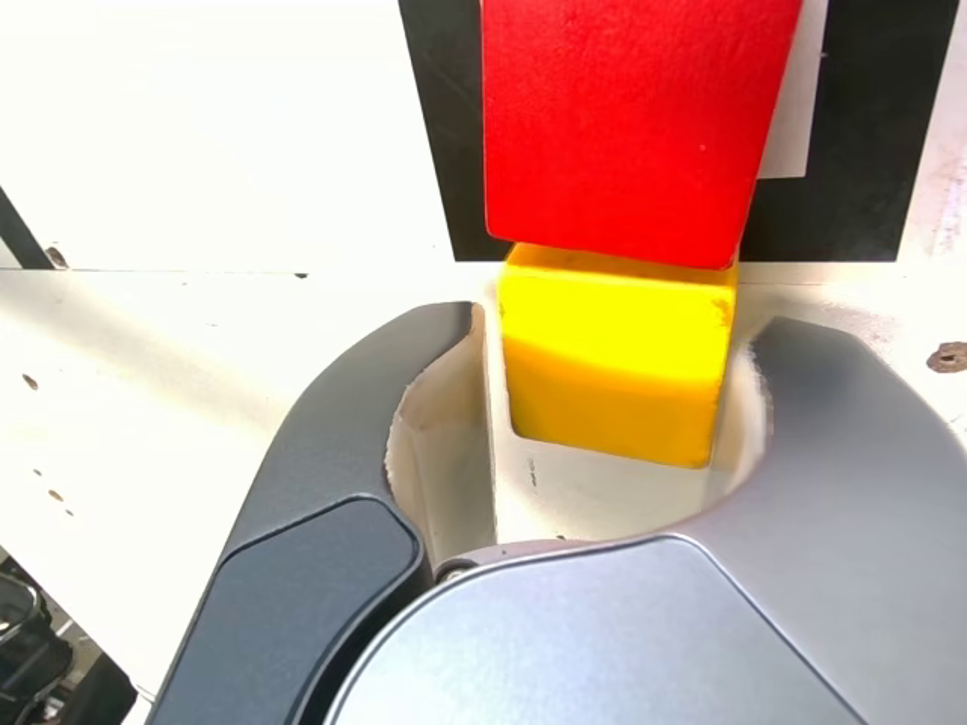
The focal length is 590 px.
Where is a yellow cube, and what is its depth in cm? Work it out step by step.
Pixel: (615, 343)
Endpoints: (503, 345), (724, 367)
Span in the image = √((724 - 503)² + (367 - 345)²) = 222 px
True span ≈ 3.9 cm
Distance from the camera = focal length · true span / span in the image = 590 · 3.9 / 222 = 10.4 cm
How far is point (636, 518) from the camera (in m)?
0.19
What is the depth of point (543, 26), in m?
0.08
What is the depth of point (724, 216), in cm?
8.5
